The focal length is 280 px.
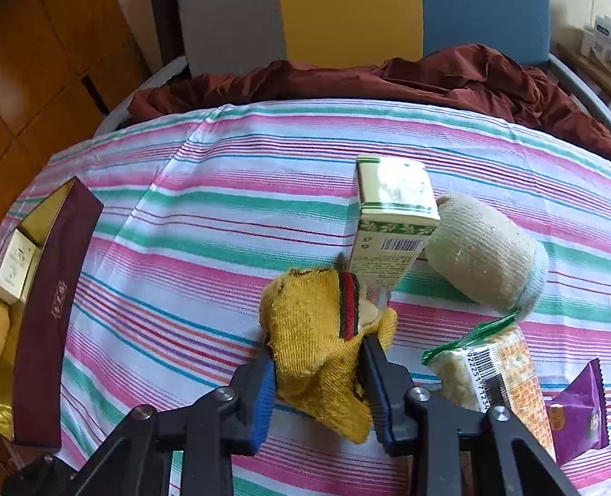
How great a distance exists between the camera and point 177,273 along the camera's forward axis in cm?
18.4

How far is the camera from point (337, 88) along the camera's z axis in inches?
11.12

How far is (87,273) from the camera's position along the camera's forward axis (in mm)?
208

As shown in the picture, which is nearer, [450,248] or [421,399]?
[421,399]

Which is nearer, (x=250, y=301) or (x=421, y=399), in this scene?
(x=421, y=399)

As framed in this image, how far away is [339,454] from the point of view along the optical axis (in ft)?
0.35

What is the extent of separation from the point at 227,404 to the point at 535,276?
144mm

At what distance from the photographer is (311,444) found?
11.3 centimetres

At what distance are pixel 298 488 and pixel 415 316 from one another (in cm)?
11.3

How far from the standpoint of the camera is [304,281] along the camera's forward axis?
0.11 metres

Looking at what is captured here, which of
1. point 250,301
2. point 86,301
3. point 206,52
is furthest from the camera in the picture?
point 206,52

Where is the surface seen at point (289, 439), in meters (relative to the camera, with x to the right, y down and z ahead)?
(-0.009, 0.096, 0.116)

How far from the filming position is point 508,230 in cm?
11.4

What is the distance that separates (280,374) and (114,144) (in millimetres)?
479

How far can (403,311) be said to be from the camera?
0.14 m

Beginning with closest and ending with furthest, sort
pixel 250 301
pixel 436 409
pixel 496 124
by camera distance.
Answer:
1. pixel 436 409
2. pixel 250 301
3. pixel 496 124

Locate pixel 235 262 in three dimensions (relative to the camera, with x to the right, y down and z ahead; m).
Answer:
(-0.047, 0.009, 0.180)

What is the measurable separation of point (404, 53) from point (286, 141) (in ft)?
1.98

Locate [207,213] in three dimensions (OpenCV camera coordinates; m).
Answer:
(-0.078, -0.028, 0.210)

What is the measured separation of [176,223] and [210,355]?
0.385 feet

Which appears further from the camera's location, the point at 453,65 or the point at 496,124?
the point at 453,65

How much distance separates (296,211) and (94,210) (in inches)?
9.50

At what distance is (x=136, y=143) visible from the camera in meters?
0.34
